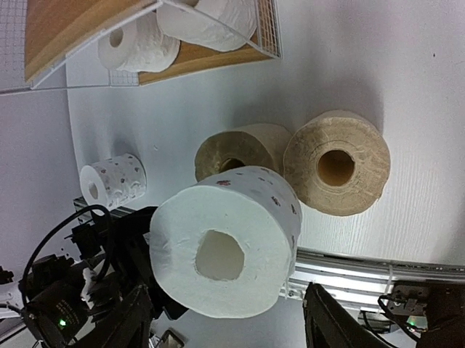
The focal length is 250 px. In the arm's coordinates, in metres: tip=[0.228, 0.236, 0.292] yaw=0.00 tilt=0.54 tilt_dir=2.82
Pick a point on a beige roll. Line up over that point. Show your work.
Beige roll: pixel (336, 157)
Spot straight below the gripper: (277, 233)
Offset right in the picture ≈ 0.020 m
Offset up in the picture ≈ 0.018 m
Picture right, in the arm's axes = (cos(yaw), sin(yaw)) = (cos(0.00), sin(0.00)) = (1.000, 0.000)
Picture up, in the arm's axes = (-sin(yaw), cos(yaw)) = (0.000, 1.000)
Move = offset right × picture right + offset up × picture up = 0.020 × (1.000, 0.000) + 0.018 × (0.000, 1.000) = (0.020, 0.018) m
New position = tip + move = (0.228, 0.236) + (0.020, 0.018) = (0.248, 0.254) m
Distance to move = √(0.020² + 0.018²) = 0.027 m
Lined up already (within 0.02 m)? 0.027 ≥ 0.02, so no
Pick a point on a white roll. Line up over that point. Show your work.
White roll: pixel (113, 181)
Spot straight below the gripper: (277, 233)
Offset right in the picture ≈ -0.381 m
Offset up in the picture ≈ -0.070 m, after correcting for the viewing angle (in raw pixels, the point is above the landing spot)
Picture right, in the arm's axes = (cos(yaw), sin(yaw)) = (cos(0.00), sin(0.00)) = (1.000, 0.000)
Picture up, in the arm's axes = (-sin(yaw), cos(yaw)) = (0.000, 1.000)
Move = offset right × picture right + offset up × picture up = -0.381 × (1.000, 0.000) + (-0.070) × (0.000, 1.000) = (-0.381, -0.070) m
New position = tip + move = (0.228, 0.236) + (-0.381, -0.070) = (-0.153, 0.166) m
Distance to move = √((-0.381)² + (-0.070)²) = 0.387 m
Lined up already (within 0.02 m)? 0.387 ≥ 0.02, so no
